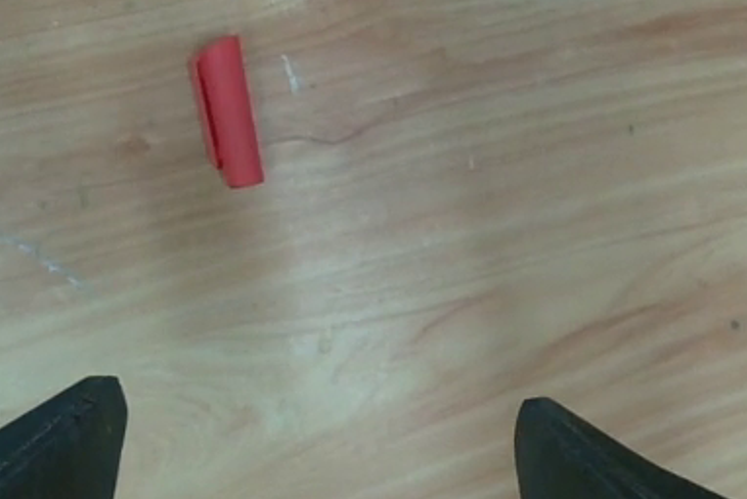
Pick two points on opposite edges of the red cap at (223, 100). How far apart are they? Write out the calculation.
Actual span ≈ 4.1 cm
Opposite edges: (212, 40), (239, 186)
Apparent span = √((239 − 212)² + (186 − 40)²) = 148 px
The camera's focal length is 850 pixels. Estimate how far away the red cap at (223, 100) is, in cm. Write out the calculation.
Depth = focal length × actual span / apparent span = 850 × 4.1 / 148 = 23.5 cm
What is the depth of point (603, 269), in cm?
28.2
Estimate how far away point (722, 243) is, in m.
0.29
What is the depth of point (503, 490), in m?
0.29
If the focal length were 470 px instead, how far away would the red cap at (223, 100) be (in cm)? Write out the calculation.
Depth = focal length × actual span / apparent span = 470 × 4.1 / 148 = 13.0 cm
